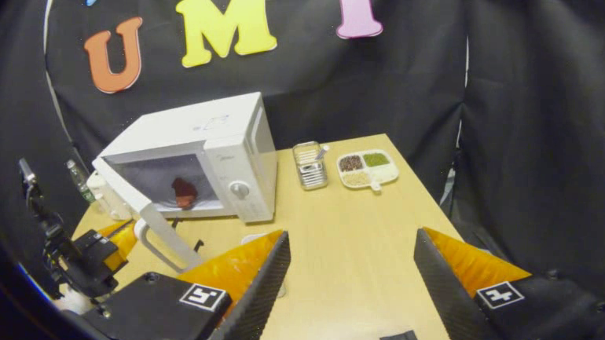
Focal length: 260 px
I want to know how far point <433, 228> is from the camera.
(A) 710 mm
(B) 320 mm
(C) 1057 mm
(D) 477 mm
D
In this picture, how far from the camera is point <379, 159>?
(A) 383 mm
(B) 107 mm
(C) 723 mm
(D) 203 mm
C
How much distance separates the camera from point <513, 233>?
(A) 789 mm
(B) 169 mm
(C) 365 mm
A
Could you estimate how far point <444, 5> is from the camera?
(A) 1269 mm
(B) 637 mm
B
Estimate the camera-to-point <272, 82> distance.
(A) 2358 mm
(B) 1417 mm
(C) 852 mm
C
